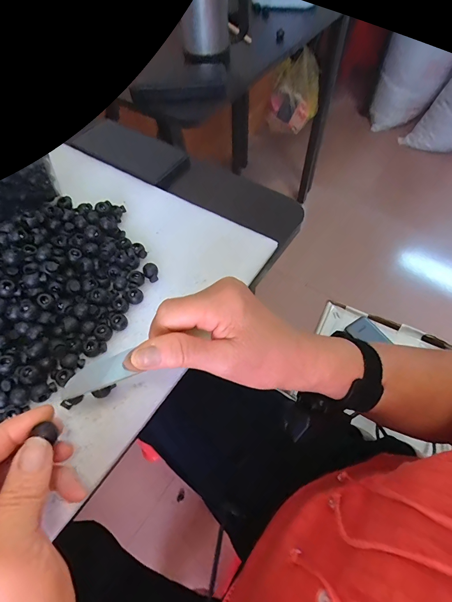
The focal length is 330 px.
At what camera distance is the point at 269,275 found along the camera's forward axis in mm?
1312

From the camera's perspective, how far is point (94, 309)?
0.297m

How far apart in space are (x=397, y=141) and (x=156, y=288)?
1693 millimetres

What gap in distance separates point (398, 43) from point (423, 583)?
64.69 inches

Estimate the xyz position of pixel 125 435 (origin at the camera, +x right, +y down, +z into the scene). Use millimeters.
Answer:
(-80, 107, 261)

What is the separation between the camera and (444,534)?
177mm

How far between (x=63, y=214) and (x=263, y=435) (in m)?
0.343

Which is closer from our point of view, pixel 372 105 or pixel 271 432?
pixel 271 432

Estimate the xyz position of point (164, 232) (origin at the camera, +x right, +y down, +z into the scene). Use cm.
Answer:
(-7.0, -7.8, 37.3)

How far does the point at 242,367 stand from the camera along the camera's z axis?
0.730 feet

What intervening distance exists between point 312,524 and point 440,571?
11.1cm

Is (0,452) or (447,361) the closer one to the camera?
(0,452)

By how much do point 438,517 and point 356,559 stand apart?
0.054 m

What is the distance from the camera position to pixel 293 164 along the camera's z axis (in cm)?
133.7

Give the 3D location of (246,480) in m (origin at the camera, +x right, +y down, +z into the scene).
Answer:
(0.025, 0.224, 0.410)

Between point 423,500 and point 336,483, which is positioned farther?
point 336,483

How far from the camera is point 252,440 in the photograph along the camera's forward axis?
0.417 m

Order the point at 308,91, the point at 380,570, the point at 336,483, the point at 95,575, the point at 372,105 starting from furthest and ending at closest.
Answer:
the point at 372,105 → the point at 308,91 → the point at 95,575 → the point at 336,483 → the point at 380,570

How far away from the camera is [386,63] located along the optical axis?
1.345 meters

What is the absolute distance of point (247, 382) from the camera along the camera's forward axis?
0.772 ft

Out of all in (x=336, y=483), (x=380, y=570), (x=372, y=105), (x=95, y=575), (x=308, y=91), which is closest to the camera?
(x=380, y=570)

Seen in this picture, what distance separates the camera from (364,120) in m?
1.687

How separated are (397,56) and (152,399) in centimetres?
160.0
